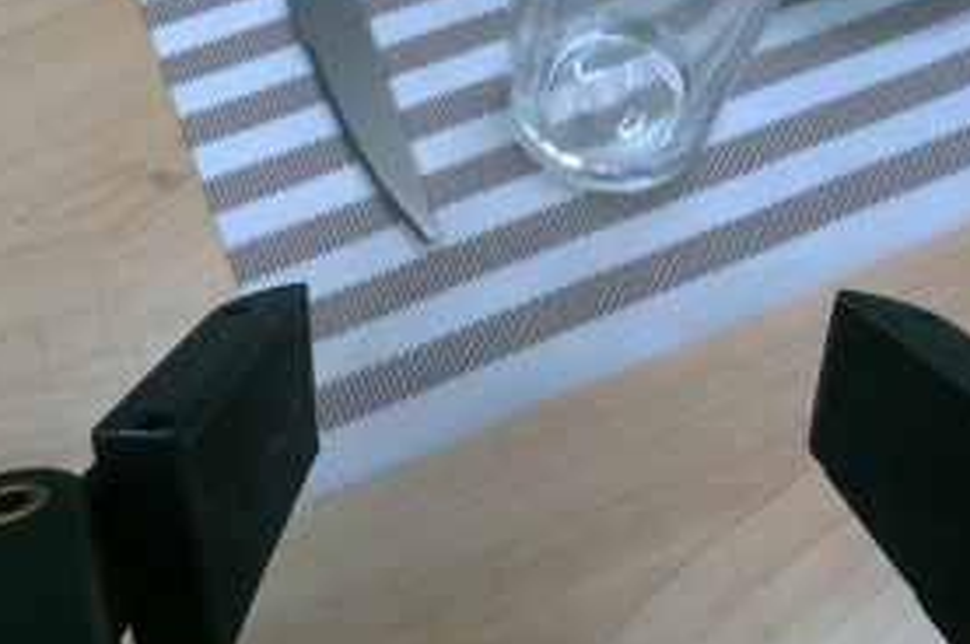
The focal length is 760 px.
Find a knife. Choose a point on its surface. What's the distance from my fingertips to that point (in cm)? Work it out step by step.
Where the fingertips would meet: pixel (562, 366), depth ≈ 11.4 cm
Knife: pixel (358, 61), depth ≈ 21.9 cm
Ahead = object depth - fingertip depth = 21.9 - 11.4 = 10.5 cm
Right of the fingertips ≈ -4.9 cm
Down from the fingertips ≈ -8.1 cm
Distance = sqrt(ahead^2 + right^2 + down^2) = sqrt(10.5^2 + (-4.9)^2 + (-8.1)^2) = 14.1 cm
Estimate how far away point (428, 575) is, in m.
0.176
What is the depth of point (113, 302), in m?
0.198
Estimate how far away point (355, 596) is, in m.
0.174
